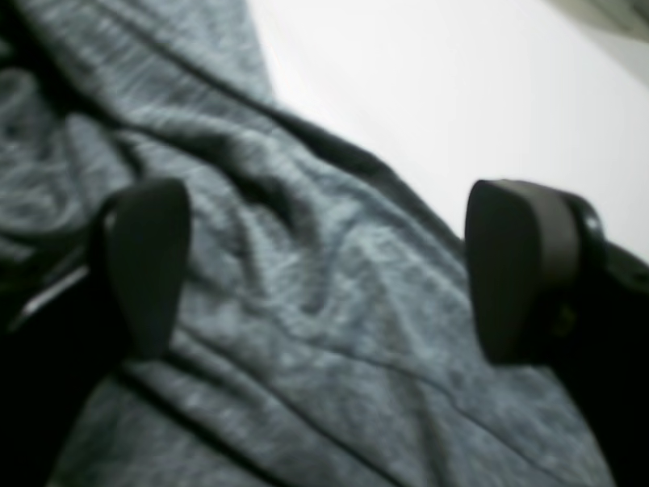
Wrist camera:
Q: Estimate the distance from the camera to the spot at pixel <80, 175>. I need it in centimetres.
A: 16.5 cm or so.
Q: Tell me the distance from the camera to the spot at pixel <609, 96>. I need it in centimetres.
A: Roughly 40.9 cm from the viewpoint.
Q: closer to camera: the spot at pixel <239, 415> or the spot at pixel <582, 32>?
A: The spot at pixel <239, 415> is closer.
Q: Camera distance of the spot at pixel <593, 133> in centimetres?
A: Around 37.0 cm.
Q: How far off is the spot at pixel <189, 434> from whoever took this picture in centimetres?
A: Its depth is about 15.4 cm.
